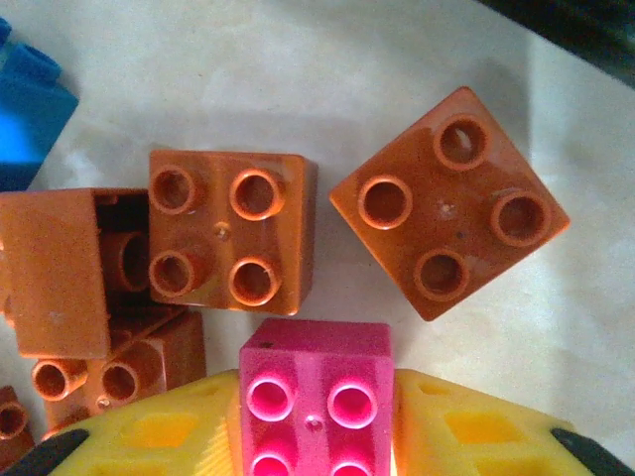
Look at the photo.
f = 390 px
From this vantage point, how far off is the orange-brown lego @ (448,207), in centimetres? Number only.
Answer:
6.9
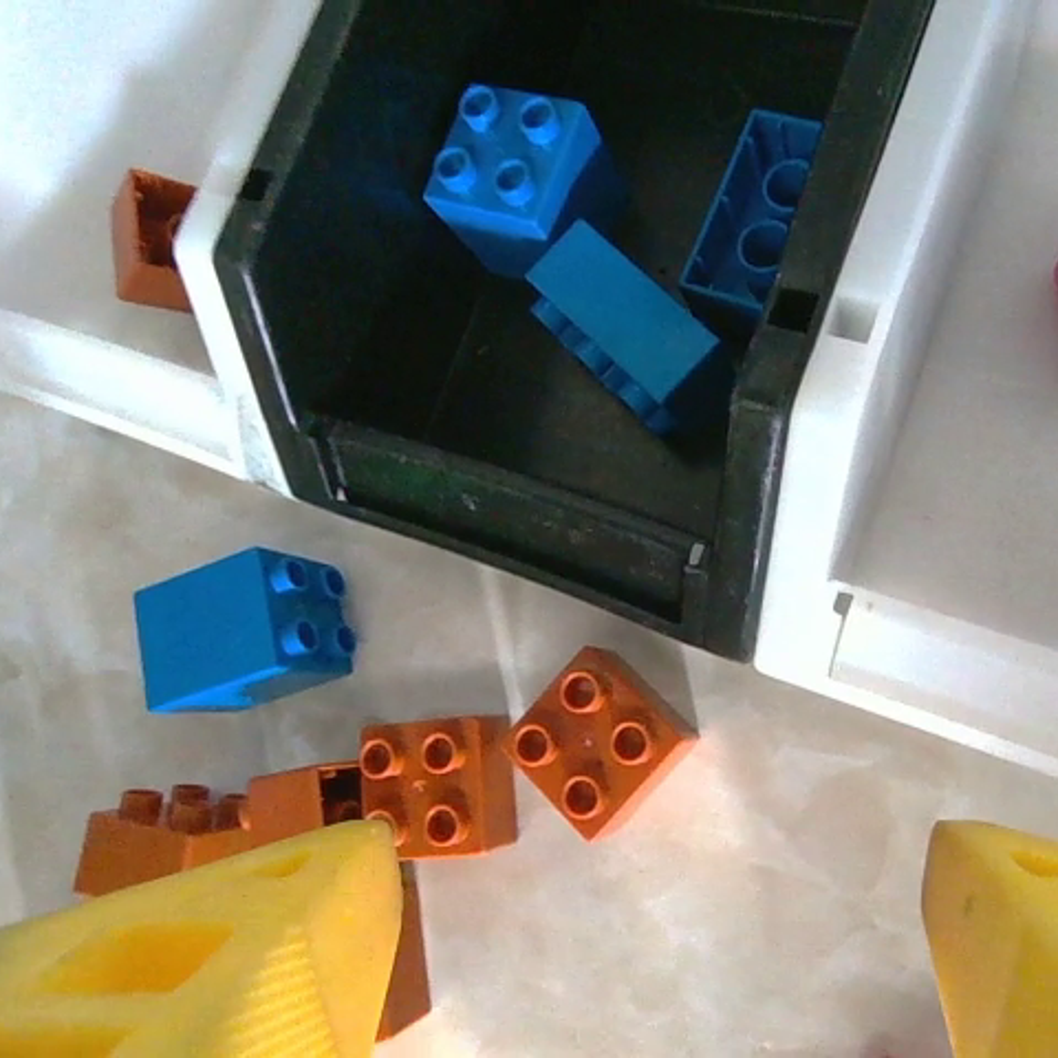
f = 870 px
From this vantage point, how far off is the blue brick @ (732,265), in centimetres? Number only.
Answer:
20.5
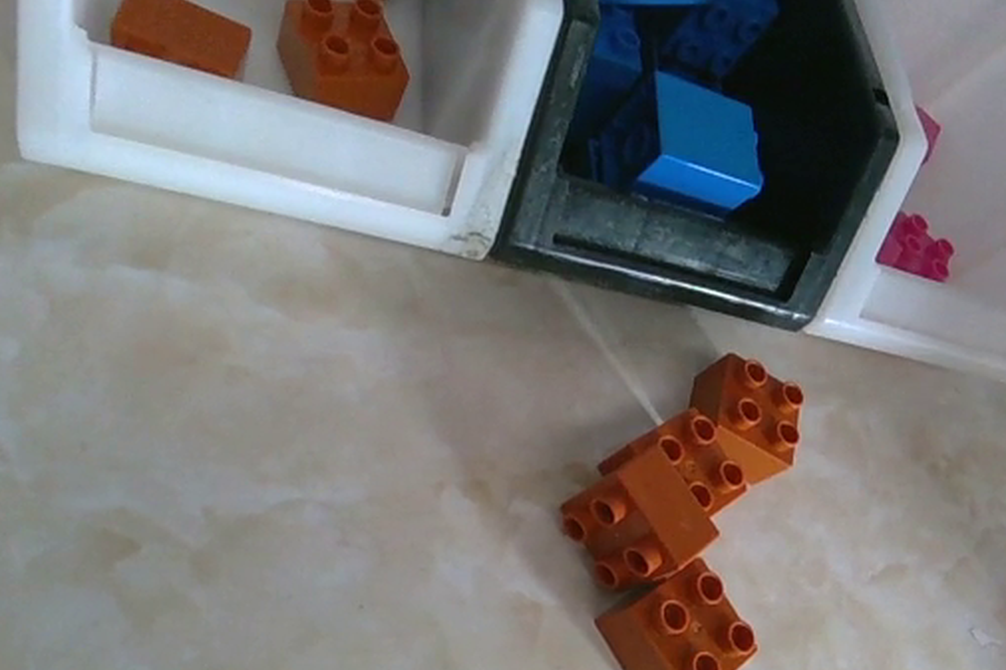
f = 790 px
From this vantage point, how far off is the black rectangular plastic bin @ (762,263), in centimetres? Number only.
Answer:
25.7
